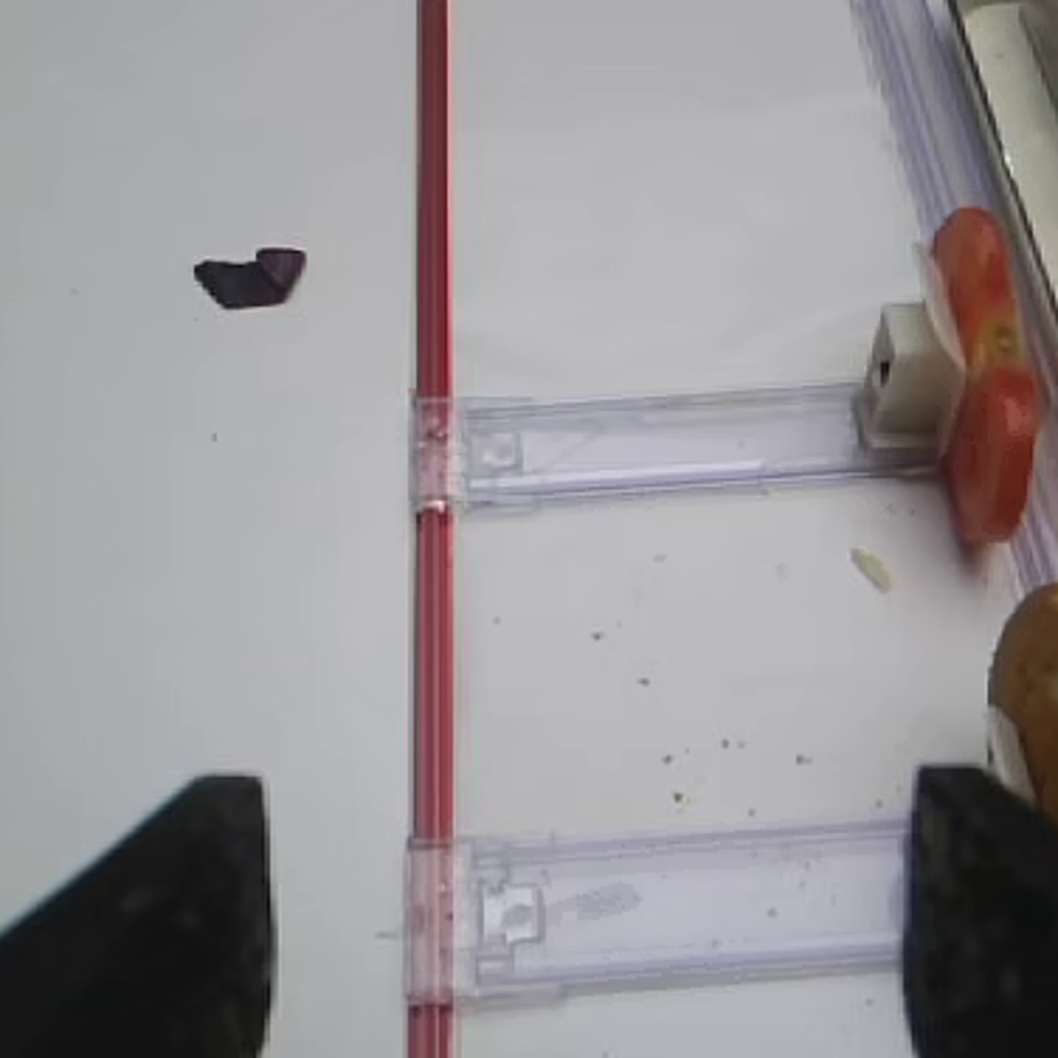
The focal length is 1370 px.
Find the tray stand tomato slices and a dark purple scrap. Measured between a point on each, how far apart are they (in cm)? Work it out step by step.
Tray stand tomato slices: at (986, 372), depth ≈ 35.2 cm
Dark purple scrap: at (254, 277), depth ≈ 45.2 cm
Gap in the image plane ≈ 21.5 cm
Depth gap = 45.2 - 35.2 = 10.0 cm
Distance = √(gap in the image plane² + depth gap²) = √(21.5² + 10.0²) = 23.7 cm
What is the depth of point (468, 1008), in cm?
32.1
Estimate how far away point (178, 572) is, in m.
0.390
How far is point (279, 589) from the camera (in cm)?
38.6
